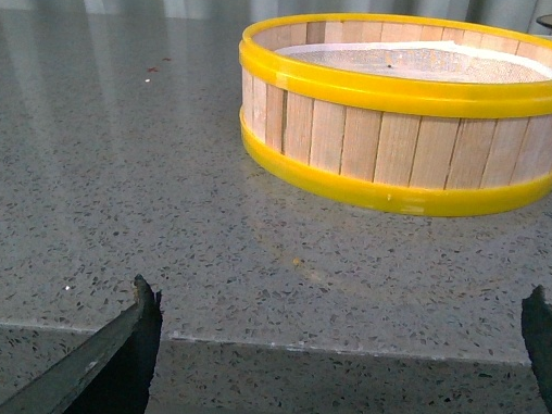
<question>From where this photo was taken, how far away is the spot at pixel [134, 377]? Use a full sentence.</question>
<answer>Looking through the camera, the spot at pixel [134, 377] is about 8.6 cm away.</answer>
<question>Estimate the camera's range to the spot at pixel [322, 104]. Use a full sentence.</question>
<answer>Relative to the camera, the spot at pixel [322, 104] sits at a depth of 21.2 cm.</answer>
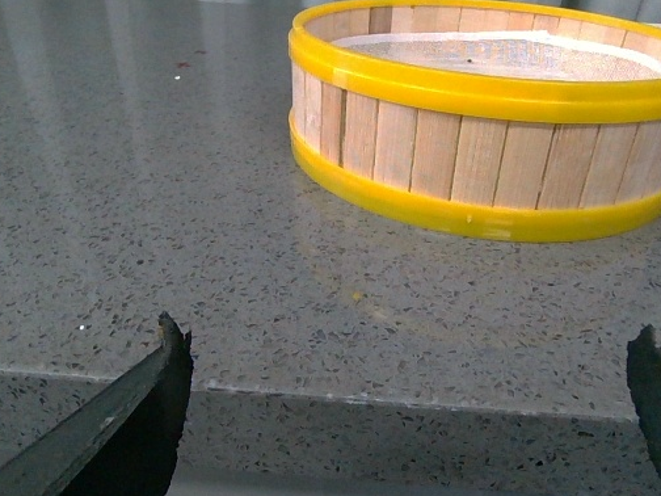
<question>From where this photo was taken, how far away is the spot at pixel [580, 185]? Use a full sentence.</question>
<answer>Looking through the camera, the spot at pixel [580, 185] is about 20.7 cm away.</answer>
<question>Estimate the camera's range to the spot at pixel [388, 381]. Use a full sentence.</question>
<answer>Relative to the camera, the spot at pixel [388, 381] sits at a depth of 15.5 cm.</answer>
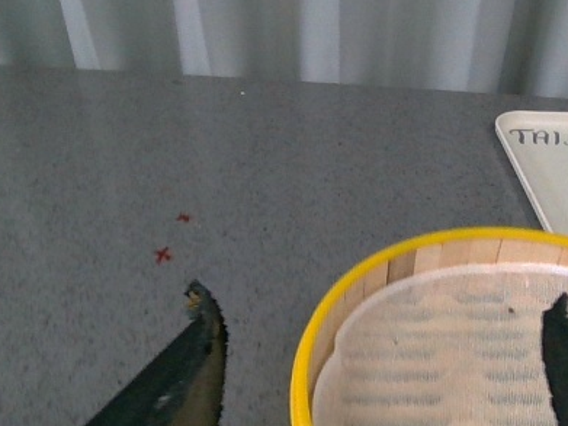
<question>From where this photo was taken, how far away is the spot at pixel [116, 134]? Use a full sentence.</question>
<answer>Looking through the camera, the spot at pixel [116, 134] is about 59.1 cm away.</answer>
<question>Estimate the camera's range to the spot at pixel [74, 223]. Use a full sentence.</question>
<answer>Relative to the camera, the spot at pixel [74, 223] sits at a depth of 46.0 cm.</answer>
